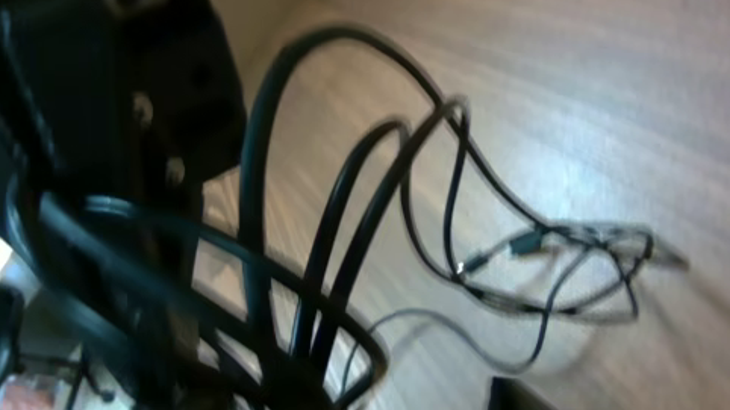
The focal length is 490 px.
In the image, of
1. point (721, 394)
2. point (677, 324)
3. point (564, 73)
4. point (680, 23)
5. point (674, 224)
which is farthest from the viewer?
point (564, 73)

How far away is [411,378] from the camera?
1.259 feet

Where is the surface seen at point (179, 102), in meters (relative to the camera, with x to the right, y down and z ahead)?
(-0.053, -0.030, 0.142)

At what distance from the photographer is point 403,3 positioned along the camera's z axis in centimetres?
60.9

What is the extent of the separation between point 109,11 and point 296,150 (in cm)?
52.9

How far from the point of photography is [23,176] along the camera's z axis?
8.9cm

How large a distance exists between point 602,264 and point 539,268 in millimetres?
43

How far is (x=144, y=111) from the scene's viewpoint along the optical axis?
5.17 inches

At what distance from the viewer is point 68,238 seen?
0.283 feet

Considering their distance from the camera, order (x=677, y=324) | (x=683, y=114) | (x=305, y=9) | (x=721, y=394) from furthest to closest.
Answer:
1. (x=305, y=9)
2. (x=683, y=114)
3. (x=677, y=324)
4. (x=721, y=394)

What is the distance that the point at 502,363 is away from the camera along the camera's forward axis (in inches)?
13.42

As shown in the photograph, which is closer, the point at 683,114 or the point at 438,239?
the point at 683,114

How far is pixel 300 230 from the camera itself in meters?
0.557

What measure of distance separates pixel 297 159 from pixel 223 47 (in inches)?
19.11

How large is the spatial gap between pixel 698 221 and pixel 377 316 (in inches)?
9.88

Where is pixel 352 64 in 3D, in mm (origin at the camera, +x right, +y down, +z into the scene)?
(-16, -179, 631)

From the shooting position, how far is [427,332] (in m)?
0.392

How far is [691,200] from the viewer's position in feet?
1.003

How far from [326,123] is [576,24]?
0.301m

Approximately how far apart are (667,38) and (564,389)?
0.867 feet

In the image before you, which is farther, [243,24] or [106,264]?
[243,24]

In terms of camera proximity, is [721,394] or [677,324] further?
[677,324]

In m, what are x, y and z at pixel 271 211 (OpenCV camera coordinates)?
(-0.116, 0.008, 0.612)
